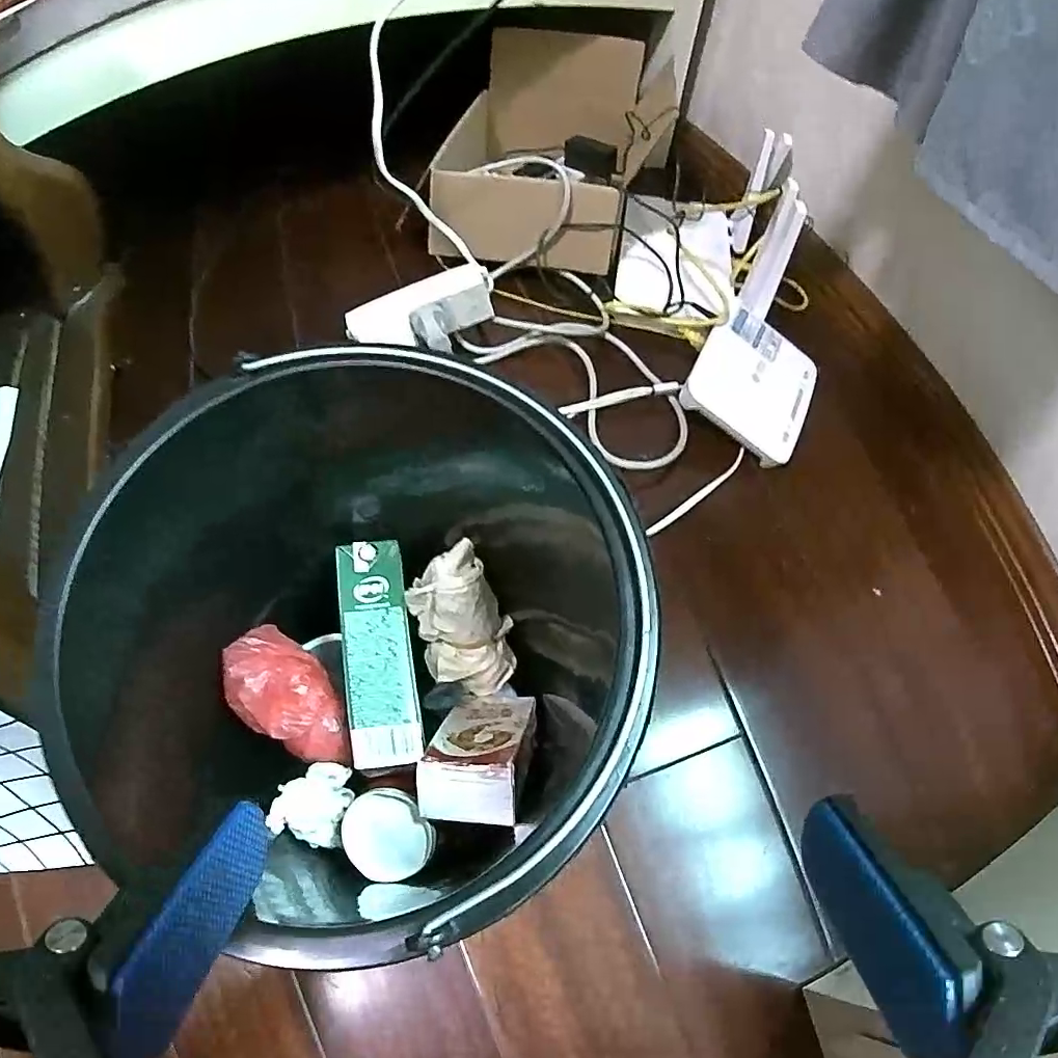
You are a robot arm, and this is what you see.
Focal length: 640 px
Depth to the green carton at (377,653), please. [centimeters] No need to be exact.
35 cm or so.

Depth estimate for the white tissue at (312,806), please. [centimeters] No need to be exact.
33 cm.

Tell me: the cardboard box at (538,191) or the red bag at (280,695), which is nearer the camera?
The red bag, it seems.

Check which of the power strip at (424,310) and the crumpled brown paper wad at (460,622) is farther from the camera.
The power strip, by depth.

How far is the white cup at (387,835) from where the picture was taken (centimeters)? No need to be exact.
Close to 33 cm.

